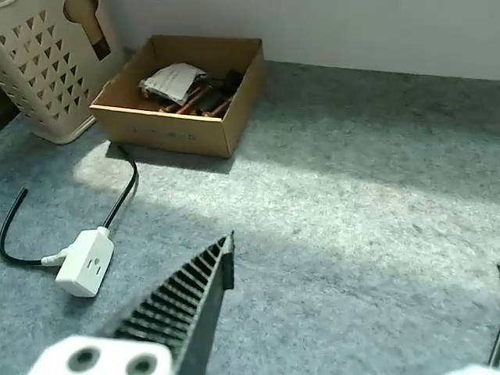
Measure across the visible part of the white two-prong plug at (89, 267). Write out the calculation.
Actual size ~ 3.8 cm
Endpoints: (73, 243), (100, 283)
Size in pixels = sqrt((100 - 73)**2 + (283 - 243)**2) = 48 px
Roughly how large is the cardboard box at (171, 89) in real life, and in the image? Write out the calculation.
Actual size ~ 16.2 cm
Endpoints: (108, 82), (253, 99)
Size in pixels = sqrt((253 - 108)**2 + (99 - 82)**2) = 146 px
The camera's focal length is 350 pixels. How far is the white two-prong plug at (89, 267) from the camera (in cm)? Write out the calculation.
Distance = focal length * actual size / size in pixels = 350 * 3.8 / 48 = 27.7 cm
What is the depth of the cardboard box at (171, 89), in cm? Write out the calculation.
Distance = focal length * actual size / size in pixels = 350 * 16.2 / 146 = 38.8 cm
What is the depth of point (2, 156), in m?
0.396
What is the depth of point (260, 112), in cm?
40.8
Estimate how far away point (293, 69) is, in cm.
45.8
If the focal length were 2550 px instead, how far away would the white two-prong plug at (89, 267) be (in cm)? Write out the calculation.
Distance = focal length * actual size / size in pixels = 2550 * 3.8 / 48 = 201.9 cm
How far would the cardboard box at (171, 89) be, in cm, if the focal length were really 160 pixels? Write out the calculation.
Distance = focal length * actual size / size in pixels = 160 * 16.2 / 146 = 17.8 cm
